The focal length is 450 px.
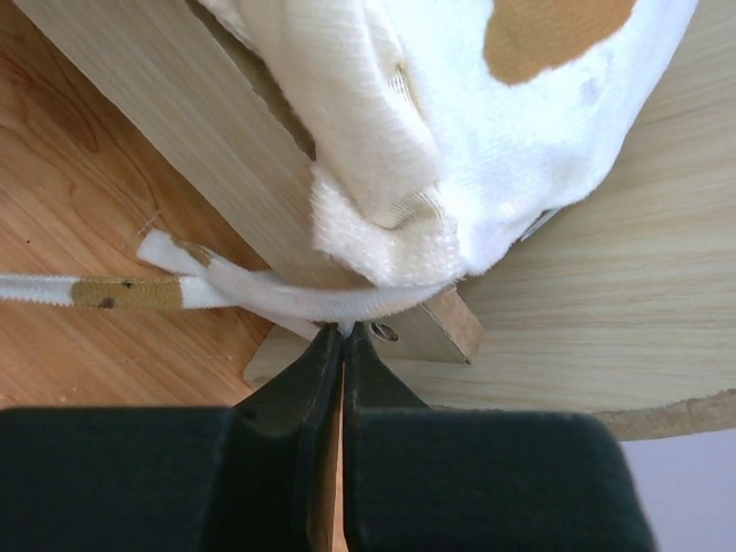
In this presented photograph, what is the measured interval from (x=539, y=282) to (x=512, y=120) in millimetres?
60

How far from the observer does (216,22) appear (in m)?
0.082

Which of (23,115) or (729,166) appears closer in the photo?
(729,166)

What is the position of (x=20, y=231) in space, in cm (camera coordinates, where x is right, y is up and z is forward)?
(-12.3, 1.5, 15.8)

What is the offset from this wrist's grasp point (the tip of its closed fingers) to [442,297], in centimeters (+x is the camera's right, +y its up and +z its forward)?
(2.8, 1.3, -2.5)

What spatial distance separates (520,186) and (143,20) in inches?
3.43

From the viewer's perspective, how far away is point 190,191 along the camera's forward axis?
204 millimetres

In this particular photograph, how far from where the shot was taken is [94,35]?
0.097 metres

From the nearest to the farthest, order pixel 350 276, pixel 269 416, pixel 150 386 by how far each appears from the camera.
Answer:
1. pixel 269 416
2. pixel 350 276
3. pixel 150 386

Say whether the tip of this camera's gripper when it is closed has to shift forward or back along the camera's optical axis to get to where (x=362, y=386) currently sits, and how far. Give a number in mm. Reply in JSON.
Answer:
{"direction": "back", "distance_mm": 60}

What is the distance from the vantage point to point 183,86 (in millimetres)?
96

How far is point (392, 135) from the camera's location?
81 mm

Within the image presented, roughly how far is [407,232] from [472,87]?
0.032 m

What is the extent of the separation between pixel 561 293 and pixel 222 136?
10.1 cm

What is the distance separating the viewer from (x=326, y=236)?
0.302 ft

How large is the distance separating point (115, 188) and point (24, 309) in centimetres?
5.7

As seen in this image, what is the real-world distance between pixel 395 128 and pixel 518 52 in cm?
3.3

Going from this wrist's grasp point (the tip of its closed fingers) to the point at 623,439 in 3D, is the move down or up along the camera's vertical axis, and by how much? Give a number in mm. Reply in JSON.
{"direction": "down", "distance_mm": 18}

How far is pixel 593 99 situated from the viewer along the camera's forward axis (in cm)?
10.3

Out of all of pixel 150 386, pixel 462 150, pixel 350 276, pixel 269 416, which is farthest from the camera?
pixel 150 386

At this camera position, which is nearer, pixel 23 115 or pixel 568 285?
pixel 568 285

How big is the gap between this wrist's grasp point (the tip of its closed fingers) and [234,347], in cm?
8.4

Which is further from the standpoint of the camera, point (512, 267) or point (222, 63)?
point (512, 267)

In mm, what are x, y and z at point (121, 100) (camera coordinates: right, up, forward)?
(-61, 43, 111)

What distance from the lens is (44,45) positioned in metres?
0.169

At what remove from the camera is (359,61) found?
71 millimetres

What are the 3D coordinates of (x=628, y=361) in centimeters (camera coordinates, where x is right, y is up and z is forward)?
(6.1, -2.1, 10.3)
